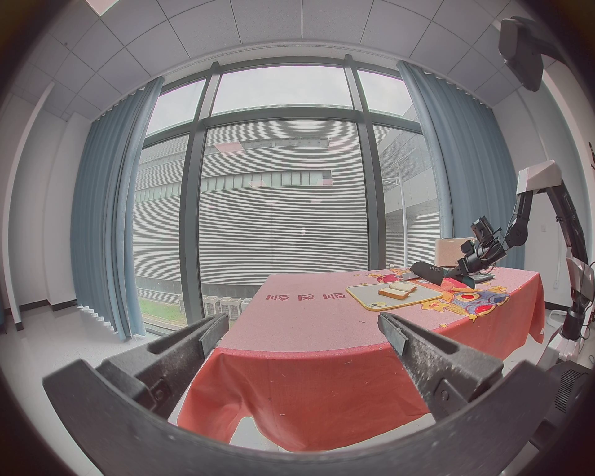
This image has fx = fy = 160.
What depth does the camera see the spot at pixel (160, 270) at?
I'd estimate 113.6 cm.
What's the z-distance of the spot at pixel (210, 182) from the camera?
It's 118.4 cm away.
How far from the camera would you say the spot at pixel (311, 204) is?
118.9 cm, roughly.
Which of these is closer to the viewer: the spot at pixel (242, 199) or the spot at pixel (375, 300)?
The spot at pixel (375, 300).
